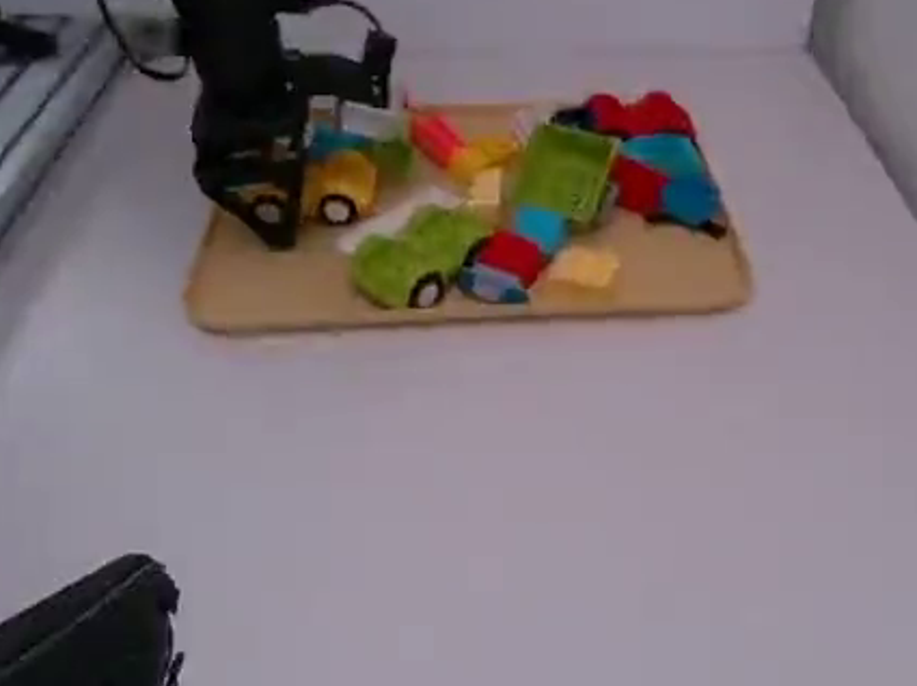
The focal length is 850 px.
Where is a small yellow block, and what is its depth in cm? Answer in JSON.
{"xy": [583, 268], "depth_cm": 56.5}
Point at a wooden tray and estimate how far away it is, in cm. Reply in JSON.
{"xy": [249, 290], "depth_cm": 56.3}
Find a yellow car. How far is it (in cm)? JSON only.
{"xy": [339, 184], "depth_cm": 61.2}
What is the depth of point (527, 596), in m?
0.411
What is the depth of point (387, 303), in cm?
53.9
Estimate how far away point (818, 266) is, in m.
0.611
